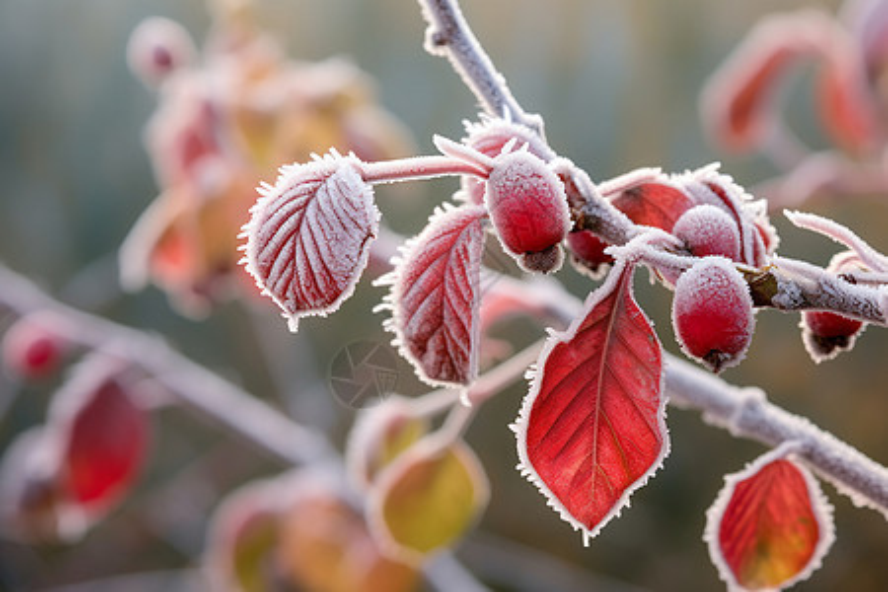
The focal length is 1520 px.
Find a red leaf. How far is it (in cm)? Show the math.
Pixel: (596, 409)
Endpoints: (575, 527), (622, 263)
Span in the image = sqrt((622 - 575)**2 + (527 - 263)**2) = 268 px
Real span ~ 4.1 cm
Distance = focal length * real span / span in the image = 1520 * 4.1 / 268 = 23.3 cm
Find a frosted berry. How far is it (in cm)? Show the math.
Pixel: (527, 210)
Endpoints: (510, 152), (547, 271)
Span in the image = sqrt((547 - 510)**2 + (271 - 152)**2) = 125 px
Real span ~ 1.8 cm
Distance = focal length * real span / span in the image = 1520 * 1.8 / 125 = 21.9 cm
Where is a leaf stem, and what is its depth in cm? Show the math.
Pixel: (417, 168)
Endpoints: (362, 172), (484, 170)
Span in the image = sqrt((484 - 362)**2 + (172 - 170)**2) = 122 px
Real span ~ 1.8 cm
Distance = focal length * real span / span in the image = 1520 * 1.8 / 122 = 22.4 cm
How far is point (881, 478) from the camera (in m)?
0.271
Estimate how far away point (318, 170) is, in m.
0.221
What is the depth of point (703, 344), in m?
0.214
